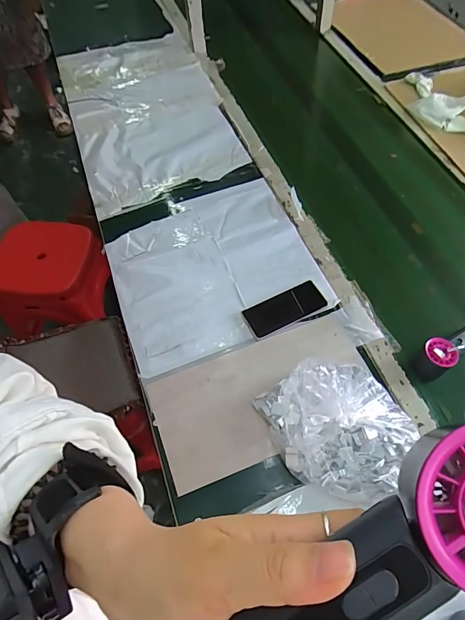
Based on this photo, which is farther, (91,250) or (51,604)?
(91,250)

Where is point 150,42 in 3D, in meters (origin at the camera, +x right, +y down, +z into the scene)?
(-0.241, -0.809, 1.307)

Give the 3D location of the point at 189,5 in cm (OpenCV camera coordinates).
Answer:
(-11.7, -89.8, 127.1)

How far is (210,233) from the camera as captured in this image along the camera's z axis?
0.88 m

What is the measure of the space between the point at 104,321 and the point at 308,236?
0.57m

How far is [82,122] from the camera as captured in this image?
1.11 meters

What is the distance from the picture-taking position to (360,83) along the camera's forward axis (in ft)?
3.87

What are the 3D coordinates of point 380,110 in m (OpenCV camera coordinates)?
(0.433, -0.564, 1.127)

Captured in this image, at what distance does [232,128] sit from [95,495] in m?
1.04

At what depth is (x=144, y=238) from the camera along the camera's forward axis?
873mm

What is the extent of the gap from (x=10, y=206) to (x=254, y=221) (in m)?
1.07

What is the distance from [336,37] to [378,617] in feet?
5.59

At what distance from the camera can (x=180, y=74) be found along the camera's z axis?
1242mm

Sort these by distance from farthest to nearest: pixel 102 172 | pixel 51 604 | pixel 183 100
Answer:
1. pixel 183 100
2. pixel 102 172
3. pixel 51 604

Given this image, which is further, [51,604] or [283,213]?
[283,213]

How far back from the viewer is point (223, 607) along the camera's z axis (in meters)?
0.12

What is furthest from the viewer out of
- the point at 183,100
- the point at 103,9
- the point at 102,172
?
the point at 103,9

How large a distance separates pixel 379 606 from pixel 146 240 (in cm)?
82.7

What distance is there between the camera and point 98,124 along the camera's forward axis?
1.09 m

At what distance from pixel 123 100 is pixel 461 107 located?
929 mm

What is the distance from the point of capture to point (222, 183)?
0.95 meters

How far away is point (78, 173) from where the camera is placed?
82.98 inches

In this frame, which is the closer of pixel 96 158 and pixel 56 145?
pixel 96 158
